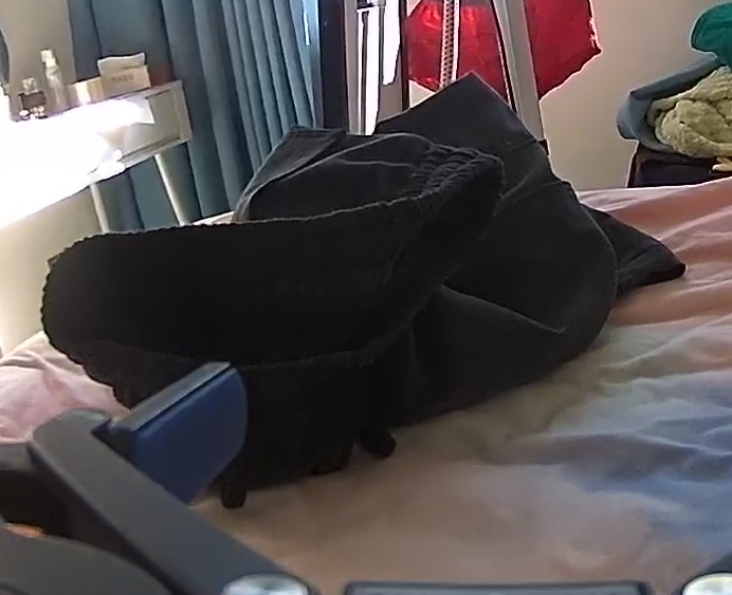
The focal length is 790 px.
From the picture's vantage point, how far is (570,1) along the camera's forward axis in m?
1.432

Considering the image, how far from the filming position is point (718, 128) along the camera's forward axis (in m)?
1.423

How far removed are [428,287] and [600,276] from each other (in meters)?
0.149

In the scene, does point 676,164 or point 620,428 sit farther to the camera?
point 676,164

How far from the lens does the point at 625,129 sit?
159.8 centimetres

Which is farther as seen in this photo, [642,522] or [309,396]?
[309,396]

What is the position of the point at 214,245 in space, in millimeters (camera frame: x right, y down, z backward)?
(-85, -27, -436)

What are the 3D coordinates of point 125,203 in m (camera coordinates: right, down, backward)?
(-0.730, -0.263, -2.297)

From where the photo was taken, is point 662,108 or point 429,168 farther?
point 662,108

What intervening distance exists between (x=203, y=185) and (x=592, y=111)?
1.087 metres

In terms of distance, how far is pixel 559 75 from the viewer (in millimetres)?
1485

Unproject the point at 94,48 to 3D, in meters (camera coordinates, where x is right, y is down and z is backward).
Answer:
(-0.830, -0.707, -2.177)

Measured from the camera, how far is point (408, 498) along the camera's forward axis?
0.410 meters

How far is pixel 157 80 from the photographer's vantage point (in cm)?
213.7

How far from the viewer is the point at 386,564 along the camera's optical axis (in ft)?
1.182

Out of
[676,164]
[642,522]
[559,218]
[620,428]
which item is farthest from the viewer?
[676,164]

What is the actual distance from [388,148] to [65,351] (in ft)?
0.877

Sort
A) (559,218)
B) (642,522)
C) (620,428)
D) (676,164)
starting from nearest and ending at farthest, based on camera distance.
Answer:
(642,522)
(620,428)
(559,218)
(676,164)

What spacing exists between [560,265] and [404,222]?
0.429ft

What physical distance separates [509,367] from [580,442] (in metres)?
0.078

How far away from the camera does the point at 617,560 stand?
1.072 feet

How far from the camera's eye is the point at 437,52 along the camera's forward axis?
1.484 meters

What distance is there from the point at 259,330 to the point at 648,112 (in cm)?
135.0
